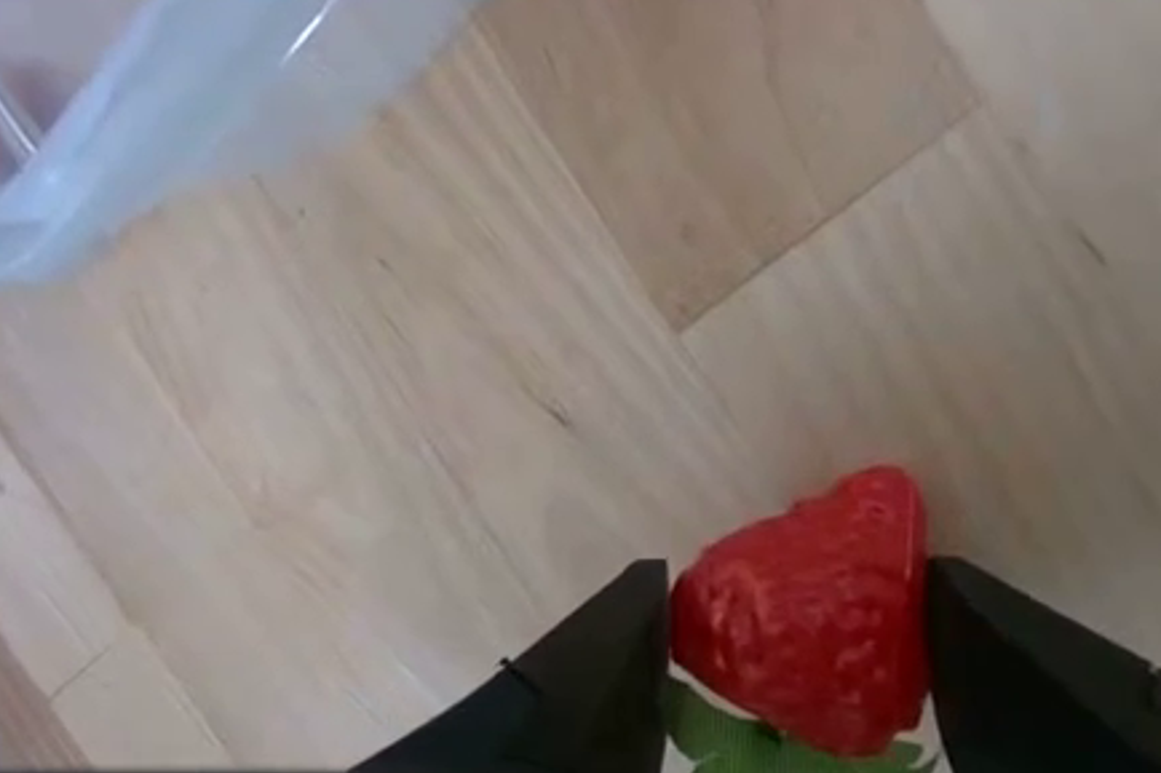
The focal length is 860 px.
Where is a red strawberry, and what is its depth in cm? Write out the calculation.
Pixel: (801, 589)
Edge pixels: (797, 505), (801, 738)
Size in the image = sqrt((801 - 797)**2 + (738 - 505)**2) = 233 px
Real size ~ 2.7 cm
Distance = focal length * real size / size in the image = 860 * 2.7 / 233 = 10.0 cm
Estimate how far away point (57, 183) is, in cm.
7.8
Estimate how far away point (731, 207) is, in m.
0.110
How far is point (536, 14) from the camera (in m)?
0.113
